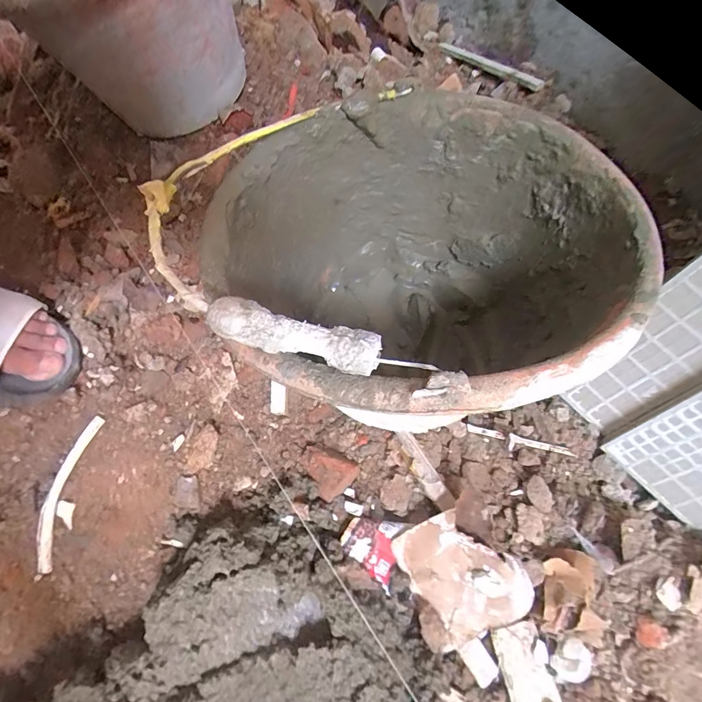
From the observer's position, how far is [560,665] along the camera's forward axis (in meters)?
0.334

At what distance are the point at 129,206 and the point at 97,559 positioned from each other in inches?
15.91

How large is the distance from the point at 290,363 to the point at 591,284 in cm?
22.4

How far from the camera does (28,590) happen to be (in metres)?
0.361

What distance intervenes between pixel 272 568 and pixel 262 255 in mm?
259

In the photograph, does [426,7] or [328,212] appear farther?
[426,7]

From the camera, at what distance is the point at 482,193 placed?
0.357 metres

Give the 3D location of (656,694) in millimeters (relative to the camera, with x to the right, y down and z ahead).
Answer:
(254, 286, 329)

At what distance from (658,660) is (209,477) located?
0.423m

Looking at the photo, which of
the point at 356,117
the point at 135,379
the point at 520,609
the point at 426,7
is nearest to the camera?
the point at 356,117

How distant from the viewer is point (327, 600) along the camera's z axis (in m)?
0.327

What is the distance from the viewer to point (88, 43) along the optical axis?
15.96 inches

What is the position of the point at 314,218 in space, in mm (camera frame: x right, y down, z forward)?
(-32, -119, 353)

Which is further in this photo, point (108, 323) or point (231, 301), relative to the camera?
point (108, 323)

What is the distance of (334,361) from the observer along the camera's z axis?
196mm

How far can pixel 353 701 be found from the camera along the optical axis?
0.995ft

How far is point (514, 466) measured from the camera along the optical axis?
0.399 m

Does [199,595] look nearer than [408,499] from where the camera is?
Yes

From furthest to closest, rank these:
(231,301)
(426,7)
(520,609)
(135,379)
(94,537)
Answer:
1. (426,7)
2. (135,379)
3. (94,537)
4. (520,609)
5. (231,301)

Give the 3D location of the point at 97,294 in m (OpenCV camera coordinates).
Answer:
(-0.300, -0.066, 0.468)

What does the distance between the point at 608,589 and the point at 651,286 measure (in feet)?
0.896

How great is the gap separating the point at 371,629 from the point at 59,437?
0.358 meters

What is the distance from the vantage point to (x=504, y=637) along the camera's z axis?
0.343 metres
